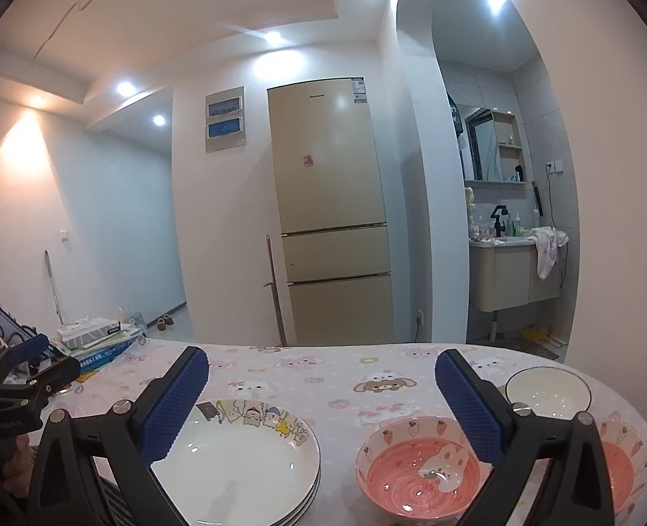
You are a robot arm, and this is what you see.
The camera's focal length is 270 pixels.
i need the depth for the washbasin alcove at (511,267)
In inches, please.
That's 52.9 inches.

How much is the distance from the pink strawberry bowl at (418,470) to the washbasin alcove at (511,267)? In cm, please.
155.1 centimetres

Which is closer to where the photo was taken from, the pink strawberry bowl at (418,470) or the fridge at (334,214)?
The pink strawberry bowl, by the look of it.

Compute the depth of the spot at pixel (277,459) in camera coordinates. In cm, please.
Depth: 22.7 centimetres.

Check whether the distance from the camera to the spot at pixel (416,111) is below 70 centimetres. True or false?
false

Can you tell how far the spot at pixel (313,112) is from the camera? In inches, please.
About 48.5 inches.

